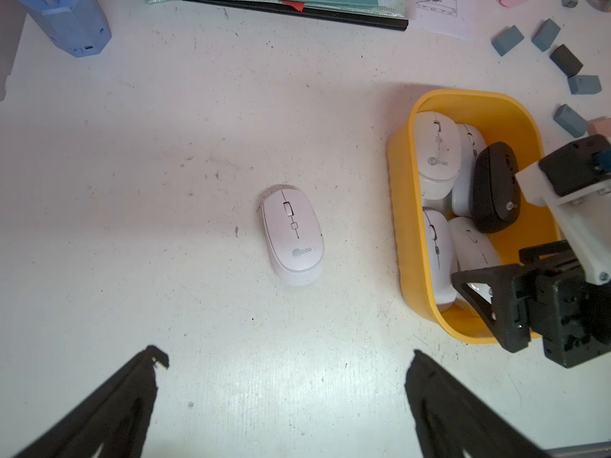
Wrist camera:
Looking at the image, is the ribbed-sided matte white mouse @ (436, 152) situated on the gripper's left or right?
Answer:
Right, that's it.
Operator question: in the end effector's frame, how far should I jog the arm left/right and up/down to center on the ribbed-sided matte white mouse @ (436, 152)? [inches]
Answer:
It's 6.6 inches right and 0.9 inches up in the gripper's frame.
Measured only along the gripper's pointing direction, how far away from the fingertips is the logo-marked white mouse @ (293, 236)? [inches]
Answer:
About 6.8 inches along the axis.
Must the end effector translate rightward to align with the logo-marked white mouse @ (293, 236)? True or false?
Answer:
true
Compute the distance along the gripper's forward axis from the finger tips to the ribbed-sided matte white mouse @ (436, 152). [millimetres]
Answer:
219 millimetres along the approach axis.
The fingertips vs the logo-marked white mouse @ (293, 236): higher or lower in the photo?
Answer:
In the photo, the fingertips appear lower than the logo-marked white mouse @ (293, 236).
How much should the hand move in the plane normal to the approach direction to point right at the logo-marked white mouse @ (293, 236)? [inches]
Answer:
The sideways and vertical offset from the gripper's axis to the logo-marked white mouse @ (293, 236) is 0.6 inches right and 1.9 inches down.
